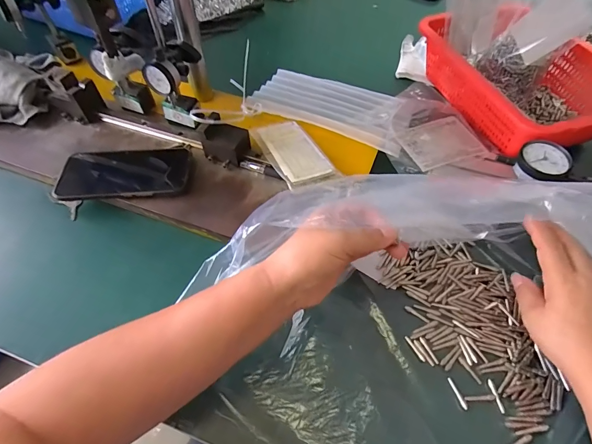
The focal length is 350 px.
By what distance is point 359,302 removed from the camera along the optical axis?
1.240ft

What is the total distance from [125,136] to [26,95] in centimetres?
15.5

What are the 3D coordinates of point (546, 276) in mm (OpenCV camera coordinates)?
(237, 51, 311)

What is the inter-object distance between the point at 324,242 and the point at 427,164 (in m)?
0.255

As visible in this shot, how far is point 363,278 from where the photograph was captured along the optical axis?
393mm

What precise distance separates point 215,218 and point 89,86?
28.3cm

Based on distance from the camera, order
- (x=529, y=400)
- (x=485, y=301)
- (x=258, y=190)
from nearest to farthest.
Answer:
(x=529, y=400) → (x=485, y=301) → (x=258, y=190)

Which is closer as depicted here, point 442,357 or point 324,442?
point 324,442

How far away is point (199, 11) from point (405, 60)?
1.465 feet

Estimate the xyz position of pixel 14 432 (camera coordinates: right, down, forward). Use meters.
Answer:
(-0.179, 0.135, 0.235)

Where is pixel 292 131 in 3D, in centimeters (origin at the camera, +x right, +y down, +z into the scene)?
(-0.4, -13.2, 50.6)

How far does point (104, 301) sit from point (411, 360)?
0.414 metres

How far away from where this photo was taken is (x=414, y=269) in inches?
15.56

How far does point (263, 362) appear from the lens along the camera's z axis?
0.330m

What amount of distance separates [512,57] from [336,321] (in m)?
0.478

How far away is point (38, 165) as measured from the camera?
51.2cm

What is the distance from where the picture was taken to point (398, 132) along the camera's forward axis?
1.658ft

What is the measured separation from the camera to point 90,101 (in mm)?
519

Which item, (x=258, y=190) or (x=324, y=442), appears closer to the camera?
(x=324, y=442)

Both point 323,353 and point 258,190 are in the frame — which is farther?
point 258,190

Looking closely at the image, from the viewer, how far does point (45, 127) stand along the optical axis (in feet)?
1.760

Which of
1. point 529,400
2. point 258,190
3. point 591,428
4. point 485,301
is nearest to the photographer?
point 591,428

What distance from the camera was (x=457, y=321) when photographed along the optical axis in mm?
357
